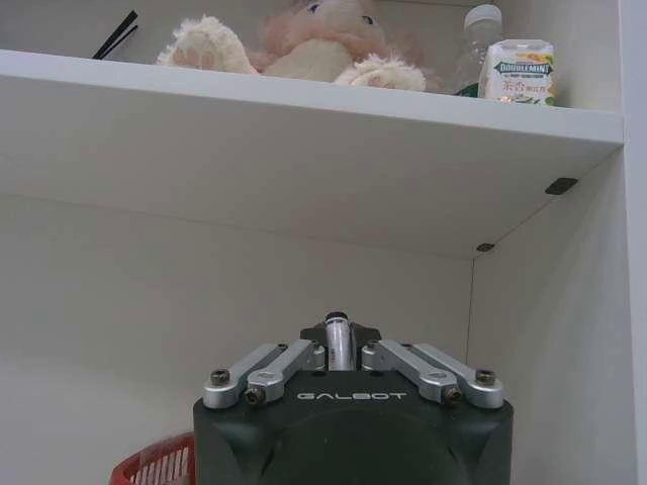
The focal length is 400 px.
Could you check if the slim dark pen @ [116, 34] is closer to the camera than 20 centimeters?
nope
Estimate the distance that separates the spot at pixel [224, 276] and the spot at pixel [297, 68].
They're about 22.2 centimeters apart.
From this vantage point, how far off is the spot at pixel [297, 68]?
About 35.4 centimeters.
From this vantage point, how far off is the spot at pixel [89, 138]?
Estimated at 29.0 centimeters.
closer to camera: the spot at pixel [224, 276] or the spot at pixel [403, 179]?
It's the spot at pixel [403, 179].
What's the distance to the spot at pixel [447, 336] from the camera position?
The depth is 39.9 centimeters.
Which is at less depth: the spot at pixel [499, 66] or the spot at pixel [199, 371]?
The spot at pixel [499, 66], by the look of it.
